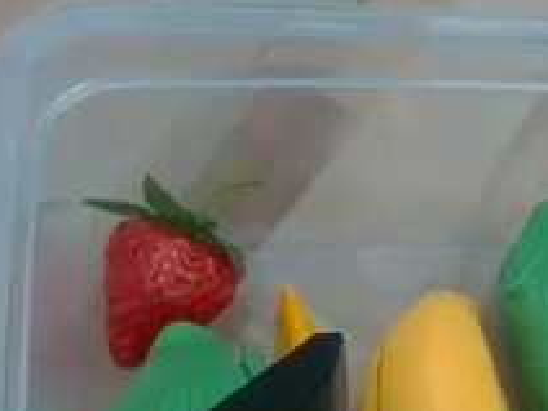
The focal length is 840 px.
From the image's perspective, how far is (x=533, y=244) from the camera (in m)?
0.209

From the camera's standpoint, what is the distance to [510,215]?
243 millimetres

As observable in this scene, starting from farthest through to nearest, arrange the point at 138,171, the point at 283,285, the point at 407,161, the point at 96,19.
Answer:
the point at 407,161
the point at 283,285
the point at 138,171
the point at 96,19

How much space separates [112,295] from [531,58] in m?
0.111

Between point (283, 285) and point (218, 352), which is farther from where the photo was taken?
point (283, 285)

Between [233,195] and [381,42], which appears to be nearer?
[381,42]

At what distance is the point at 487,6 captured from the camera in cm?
29.3

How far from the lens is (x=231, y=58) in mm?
183

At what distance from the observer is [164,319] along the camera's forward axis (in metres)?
0.188

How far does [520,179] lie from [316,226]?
6.6 cm

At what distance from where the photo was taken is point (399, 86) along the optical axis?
0.640 ft

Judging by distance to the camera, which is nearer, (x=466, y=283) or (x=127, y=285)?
(x=127, y=285)

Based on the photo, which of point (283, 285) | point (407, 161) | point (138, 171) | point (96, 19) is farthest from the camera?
point (407, 161)

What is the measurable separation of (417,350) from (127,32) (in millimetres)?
89

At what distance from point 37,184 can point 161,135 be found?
33 mm

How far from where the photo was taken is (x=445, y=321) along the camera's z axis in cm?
18.6

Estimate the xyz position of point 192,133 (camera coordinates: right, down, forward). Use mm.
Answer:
(-17, -16, 194)

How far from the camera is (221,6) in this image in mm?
182

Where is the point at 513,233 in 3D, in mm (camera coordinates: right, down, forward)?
(71, 8, 240)

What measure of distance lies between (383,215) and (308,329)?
0.167 ft

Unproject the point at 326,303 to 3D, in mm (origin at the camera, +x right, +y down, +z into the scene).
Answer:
(15, 26, 222)

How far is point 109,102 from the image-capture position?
0.182 meters

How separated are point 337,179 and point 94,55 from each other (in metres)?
0.091
